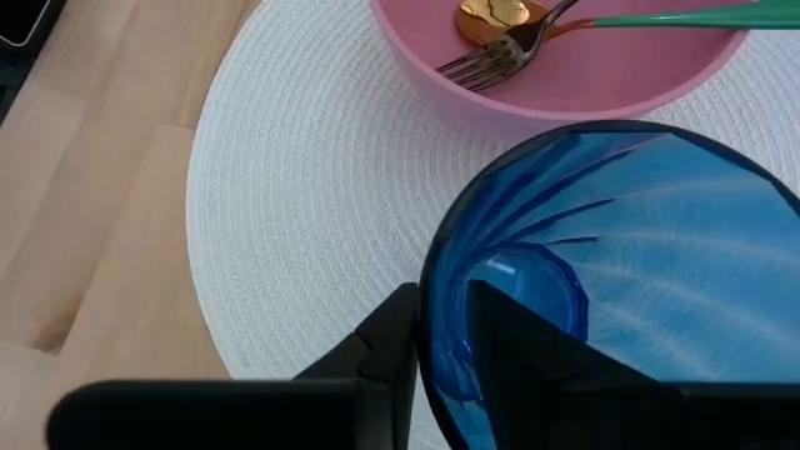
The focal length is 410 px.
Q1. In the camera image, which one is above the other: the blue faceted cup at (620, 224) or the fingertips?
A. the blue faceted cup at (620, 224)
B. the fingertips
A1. A

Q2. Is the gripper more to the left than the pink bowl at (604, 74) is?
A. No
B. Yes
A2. B

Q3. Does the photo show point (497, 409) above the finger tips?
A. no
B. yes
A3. A

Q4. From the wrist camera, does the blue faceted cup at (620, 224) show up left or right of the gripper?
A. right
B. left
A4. A

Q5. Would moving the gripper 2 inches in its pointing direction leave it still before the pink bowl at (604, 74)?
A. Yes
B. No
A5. A

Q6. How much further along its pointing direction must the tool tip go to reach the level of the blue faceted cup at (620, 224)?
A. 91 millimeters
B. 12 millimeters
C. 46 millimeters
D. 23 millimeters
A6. D

